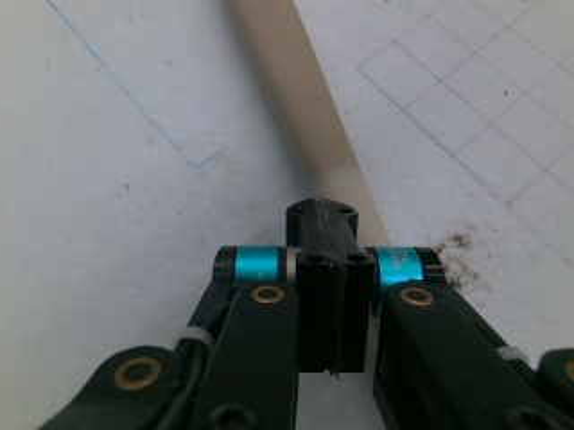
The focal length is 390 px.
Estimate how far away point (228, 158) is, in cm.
13.5
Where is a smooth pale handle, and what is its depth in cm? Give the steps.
Position in the image: (268, 22)
Edges: (283, 132), (336, 109)
Span in pixels = √((336 − 283)² + (132 − 109)²) = 58 px
Actual span ≈ 2.0 cm
Distance = focal length × actual span ÷ span in pixels = 390 × 2.0 ÷ 58 = 13.4 cm
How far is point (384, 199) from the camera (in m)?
0.13
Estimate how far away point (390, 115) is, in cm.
13.9
